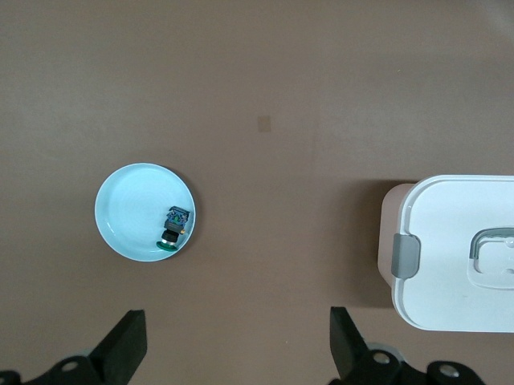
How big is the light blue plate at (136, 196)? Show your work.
Physical span: about 18.0 cm
Opposite edges: (95, 212), (194, 212)
Apparent span = 194 - 95 = 99 px
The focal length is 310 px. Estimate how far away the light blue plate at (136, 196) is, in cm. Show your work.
Depth = focal length * physical span / apparent span = 310 * 18.0 / 99 = 56.4 cm
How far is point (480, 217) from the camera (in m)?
0.445
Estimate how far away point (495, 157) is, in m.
0.585
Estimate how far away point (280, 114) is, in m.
0.571
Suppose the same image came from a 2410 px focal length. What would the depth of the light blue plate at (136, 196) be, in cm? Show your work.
Depth = focal length * physical span / apparent span = 2410 * 18.0 / 99 = 438.2 cm
